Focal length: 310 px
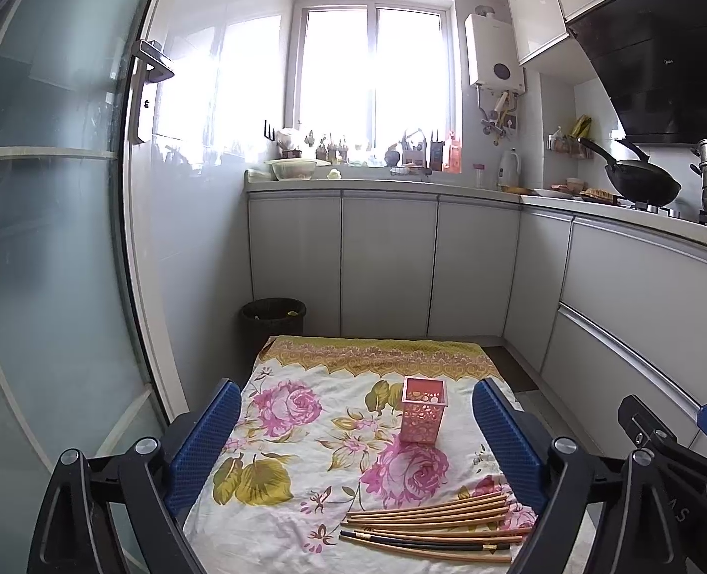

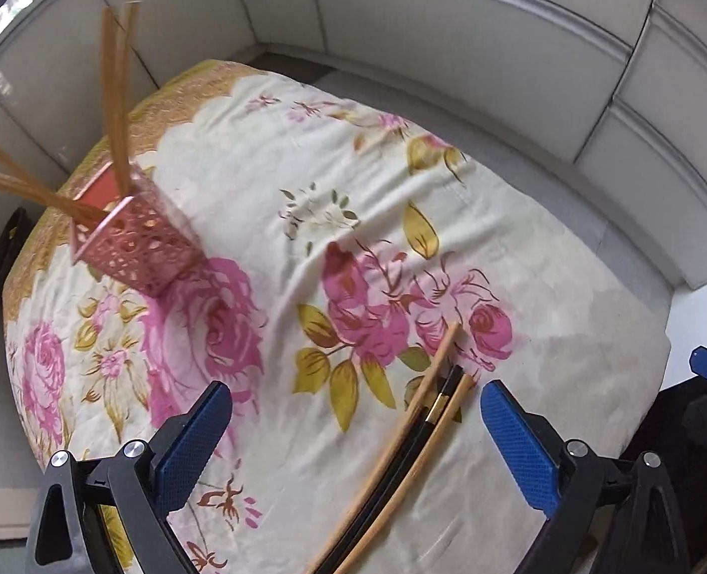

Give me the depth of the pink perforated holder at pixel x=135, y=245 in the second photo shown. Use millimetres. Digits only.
190
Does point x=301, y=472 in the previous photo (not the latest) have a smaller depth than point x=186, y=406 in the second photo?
no
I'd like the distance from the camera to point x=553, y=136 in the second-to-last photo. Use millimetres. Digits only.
1264
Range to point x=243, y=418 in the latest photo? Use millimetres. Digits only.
198
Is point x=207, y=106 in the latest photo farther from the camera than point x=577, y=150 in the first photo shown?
no
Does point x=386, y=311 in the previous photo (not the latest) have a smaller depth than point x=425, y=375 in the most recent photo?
no
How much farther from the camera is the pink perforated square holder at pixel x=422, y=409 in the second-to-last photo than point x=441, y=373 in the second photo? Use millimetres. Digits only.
285
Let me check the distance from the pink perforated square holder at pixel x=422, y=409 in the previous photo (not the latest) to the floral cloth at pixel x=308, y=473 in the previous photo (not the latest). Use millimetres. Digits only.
217
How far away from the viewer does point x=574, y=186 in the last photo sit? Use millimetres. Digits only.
559
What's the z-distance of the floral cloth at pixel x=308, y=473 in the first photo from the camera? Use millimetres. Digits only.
431
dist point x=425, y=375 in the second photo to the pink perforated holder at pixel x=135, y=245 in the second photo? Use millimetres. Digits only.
230
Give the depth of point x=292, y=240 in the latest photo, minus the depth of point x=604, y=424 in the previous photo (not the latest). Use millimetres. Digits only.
-390
